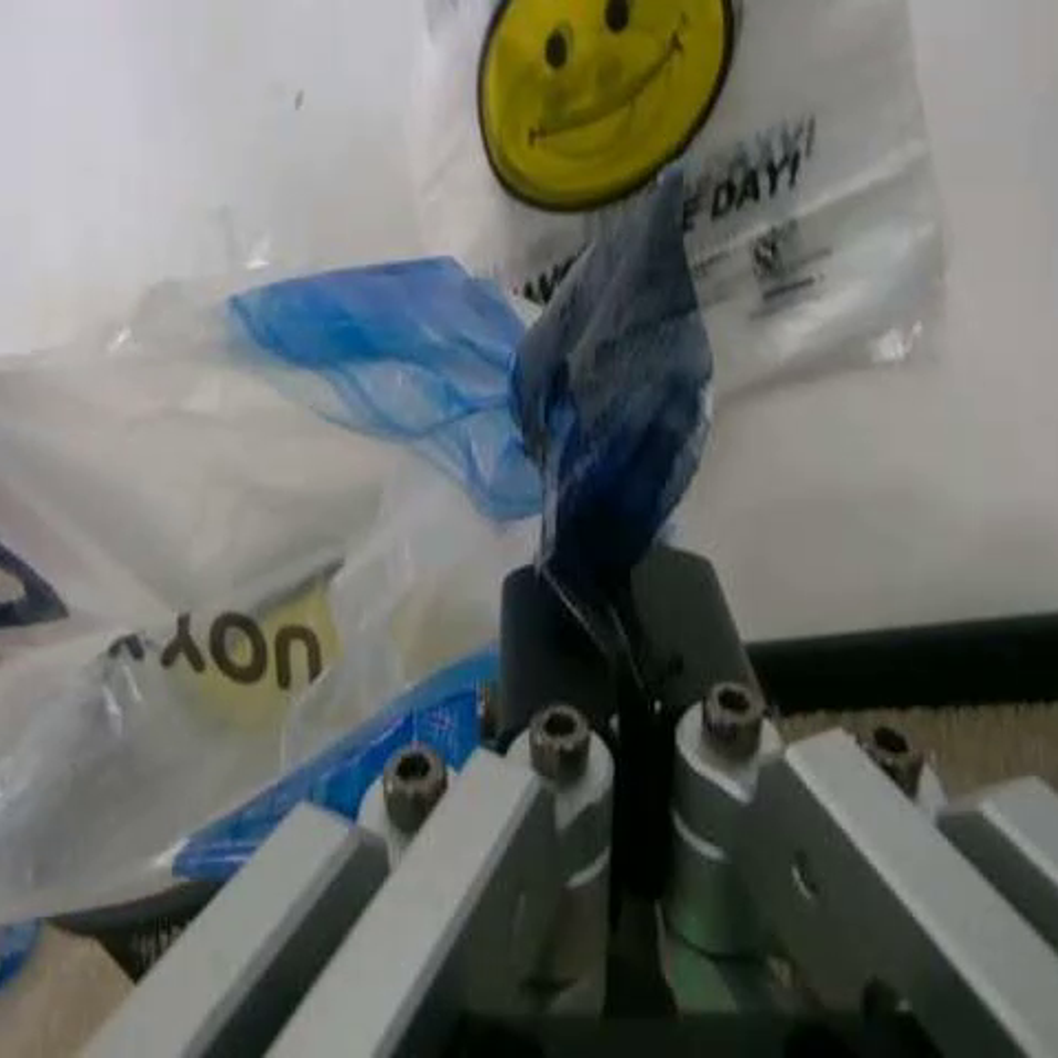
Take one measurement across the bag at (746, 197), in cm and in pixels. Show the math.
Physical size ≈ 33.2 cm
Opposite edges: (417, 197), (935, 197)
Size in pixels = 935 - 417 = 518 px
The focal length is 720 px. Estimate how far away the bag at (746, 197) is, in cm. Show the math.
Distance from the camera = focal length * physical size / size in pixels = 720 * 33.2 / 518 = 46.1 cm
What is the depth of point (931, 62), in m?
0.384
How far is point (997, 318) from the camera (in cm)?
41.5
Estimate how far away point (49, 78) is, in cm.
63.3
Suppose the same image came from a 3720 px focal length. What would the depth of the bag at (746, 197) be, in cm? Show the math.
Distance from the camera = focal length * physical size / size in pixels = 3720 * 33.2 / 518 = 238.4 cm
